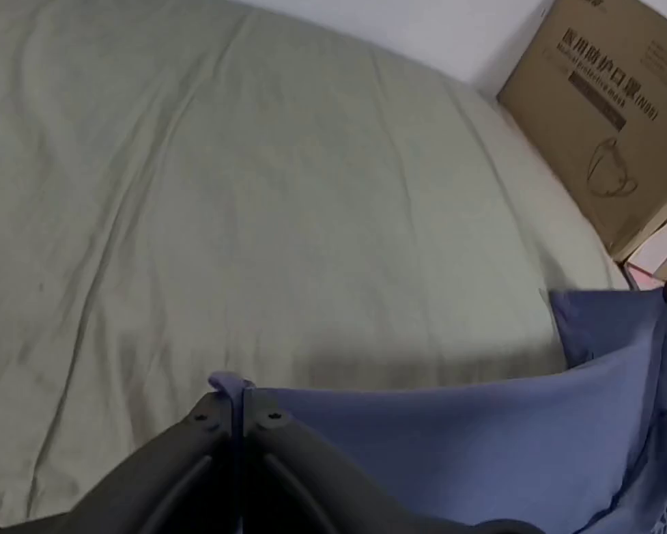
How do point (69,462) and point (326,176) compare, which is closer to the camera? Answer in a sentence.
Comparing point (69,462) with point (326,176), the nearer to the camera is point (69,462).

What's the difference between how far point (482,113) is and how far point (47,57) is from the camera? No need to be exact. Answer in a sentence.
Point (482,113) is farther from the camera than point (47,57) by 0.53 meters.

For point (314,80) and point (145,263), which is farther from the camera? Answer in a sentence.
Comparing point (314,80) with point (145,263), the object at greater depth is point (314,80).

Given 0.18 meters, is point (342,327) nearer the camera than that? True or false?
false

